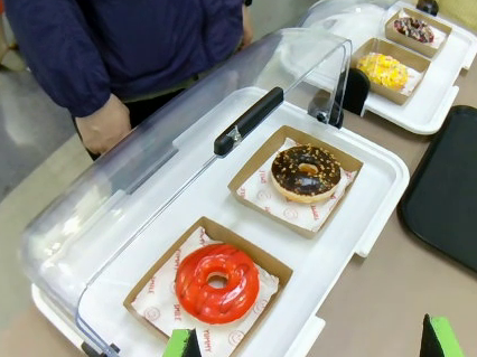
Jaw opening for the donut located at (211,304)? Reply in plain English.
That'd be about 89 millimetres.
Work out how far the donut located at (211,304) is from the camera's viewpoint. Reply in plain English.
Somewhere near 405 millimetres.
